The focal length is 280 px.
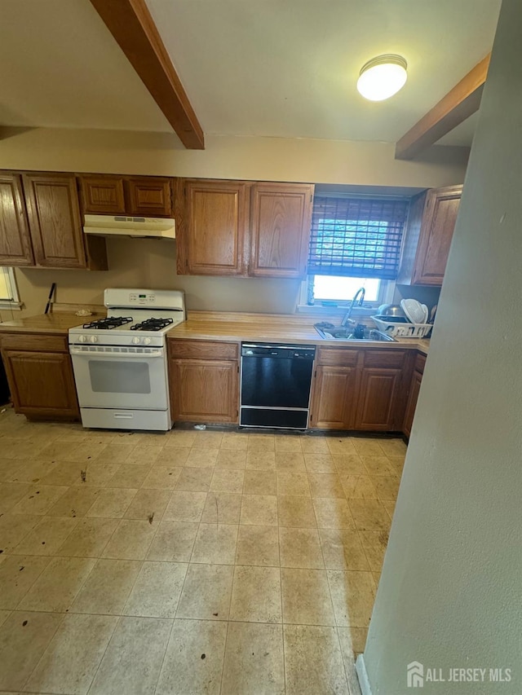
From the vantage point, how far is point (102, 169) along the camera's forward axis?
234 cm

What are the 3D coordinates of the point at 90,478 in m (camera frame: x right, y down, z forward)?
(-1.19, 0.92, 1.94)

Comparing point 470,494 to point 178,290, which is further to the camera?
point 178,290

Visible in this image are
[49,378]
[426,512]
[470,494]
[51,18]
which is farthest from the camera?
[49,378]

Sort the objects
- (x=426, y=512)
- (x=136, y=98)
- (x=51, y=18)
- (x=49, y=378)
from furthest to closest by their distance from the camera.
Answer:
(x=49, y=378), (x=136, y=98), (x=51, y=18), (x=426, y=512)

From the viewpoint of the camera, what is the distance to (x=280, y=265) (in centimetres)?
250

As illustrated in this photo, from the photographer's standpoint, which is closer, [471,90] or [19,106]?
[471,90]

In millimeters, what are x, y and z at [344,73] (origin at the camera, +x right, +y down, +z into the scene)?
(473, -1552, 1564)

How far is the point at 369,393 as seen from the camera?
7.95 feet

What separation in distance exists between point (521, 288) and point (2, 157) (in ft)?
11.6

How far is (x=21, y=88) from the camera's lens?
5.97 ft

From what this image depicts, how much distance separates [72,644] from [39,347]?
206 cm

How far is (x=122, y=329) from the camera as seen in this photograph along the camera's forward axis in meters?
2.35

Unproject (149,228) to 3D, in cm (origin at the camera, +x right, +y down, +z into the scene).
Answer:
(-93, -100, 232)

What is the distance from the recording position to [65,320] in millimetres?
2594

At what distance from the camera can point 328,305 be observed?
2.93 meters

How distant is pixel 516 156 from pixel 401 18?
133cm

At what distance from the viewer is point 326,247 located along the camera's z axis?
2.79 m

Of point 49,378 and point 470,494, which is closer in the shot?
point 470,494

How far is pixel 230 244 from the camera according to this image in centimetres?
246

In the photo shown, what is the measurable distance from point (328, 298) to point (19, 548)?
2.95 m

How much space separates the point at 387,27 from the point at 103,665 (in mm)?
2901

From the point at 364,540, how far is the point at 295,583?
48 cm
